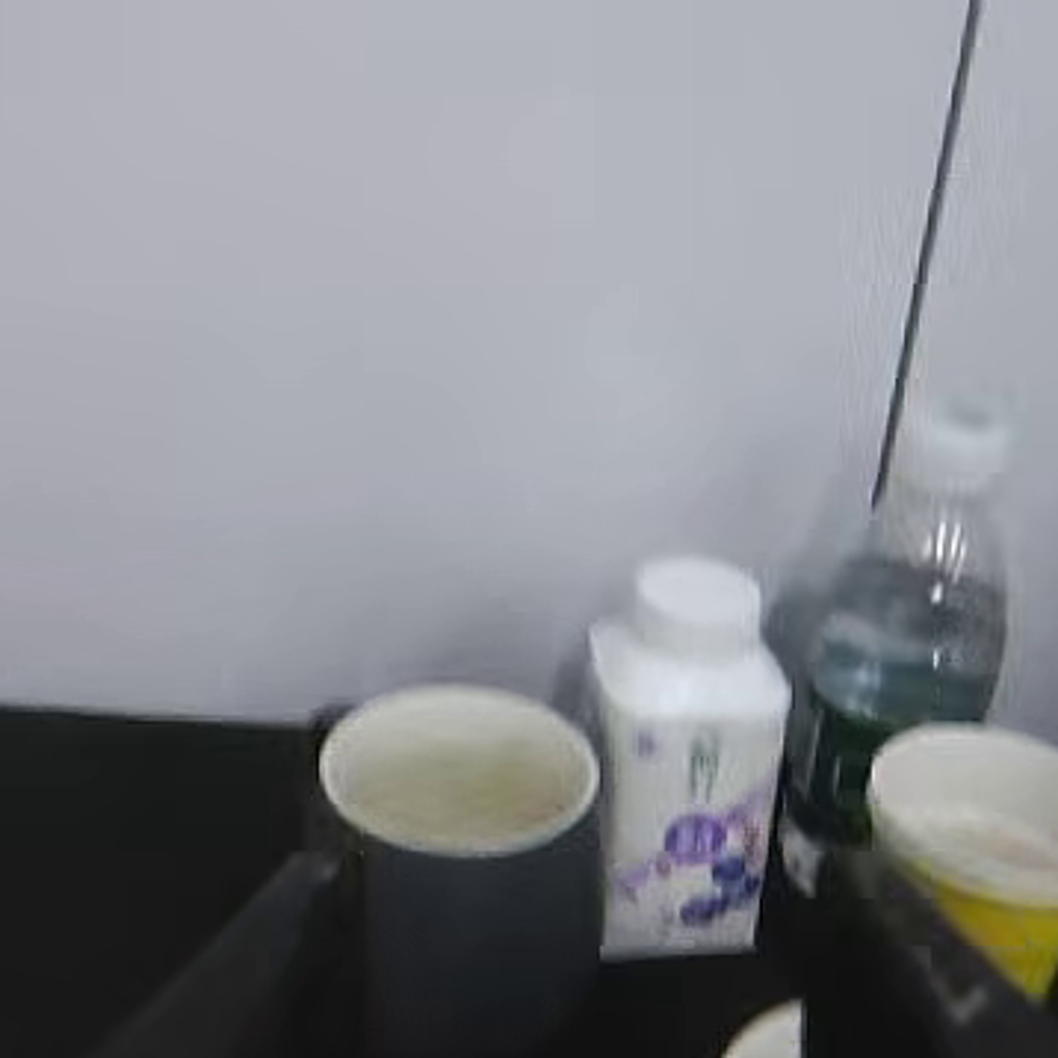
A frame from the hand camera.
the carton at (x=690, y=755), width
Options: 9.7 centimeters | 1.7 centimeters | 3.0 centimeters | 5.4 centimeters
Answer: 5.4 centimeters
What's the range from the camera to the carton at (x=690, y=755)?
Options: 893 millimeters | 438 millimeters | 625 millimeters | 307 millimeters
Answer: 438 millimeters
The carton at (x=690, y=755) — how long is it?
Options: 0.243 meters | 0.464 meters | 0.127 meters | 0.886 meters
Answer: 0.127 meters
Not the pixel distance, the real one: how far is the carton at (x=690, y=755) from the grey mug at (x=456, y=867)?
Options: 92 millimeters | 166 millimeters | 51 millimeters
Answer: 92 millimeters
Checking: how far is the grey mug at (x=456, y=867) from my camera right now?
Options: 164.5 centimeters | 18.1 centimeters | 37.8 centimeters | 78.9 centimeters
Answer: 37.8 centimeters
